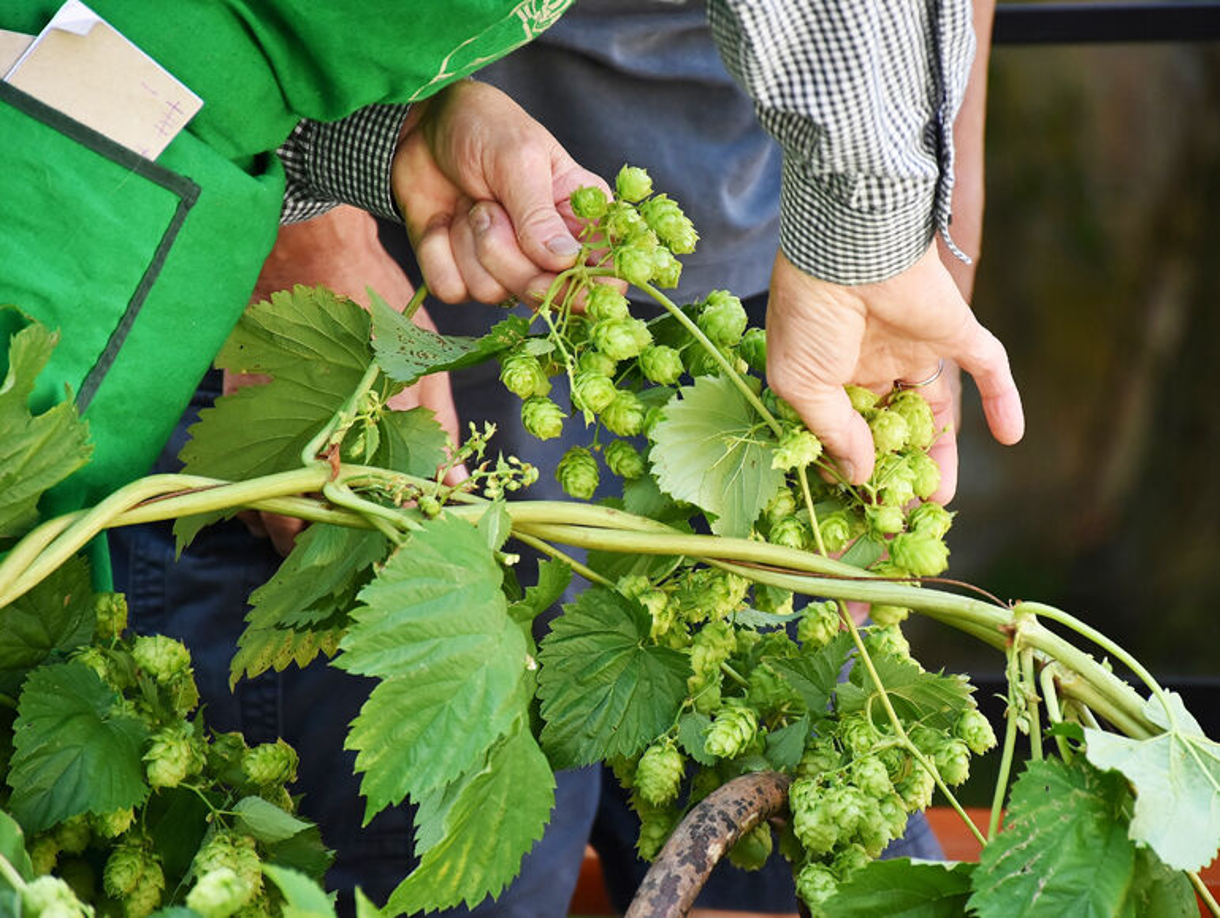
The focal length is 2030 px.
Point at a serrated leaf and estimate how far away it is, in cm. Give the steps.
Position in the image: (433, 665)
Edges: (411, 795), (458, 522)
Apparent span = sqrt((458 - 411)**2 + (795 - 522)**2) = 277 px
Actual span ~ 13.0 cm
Distance = focal length * actual span / apparent span = 2030 * 13.0 / 277 = 95.3 cm
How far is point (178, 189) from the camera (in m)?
1.070
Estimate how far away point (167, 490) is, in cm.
100.7
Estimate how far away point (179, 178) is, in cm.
106.7
